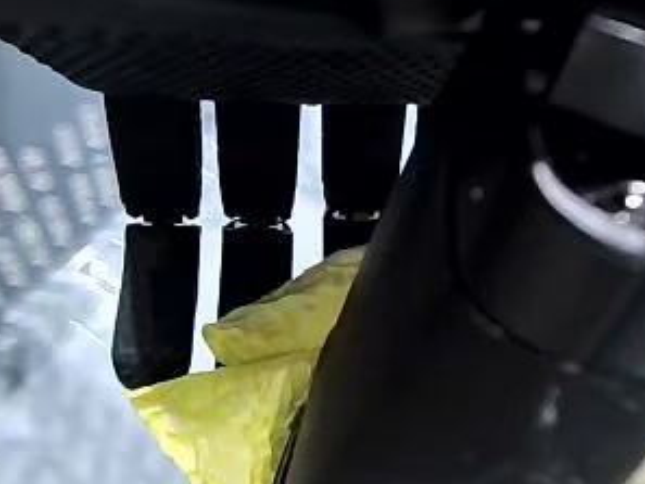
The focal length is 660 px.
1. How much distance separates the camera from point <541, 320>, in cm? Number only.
5.4
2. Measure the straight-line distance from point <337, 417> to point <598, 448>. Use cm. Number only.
2.6
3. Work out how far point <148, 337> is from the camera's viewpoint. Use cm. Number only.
13.4
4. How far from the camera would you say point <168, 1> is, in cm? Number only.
6.1
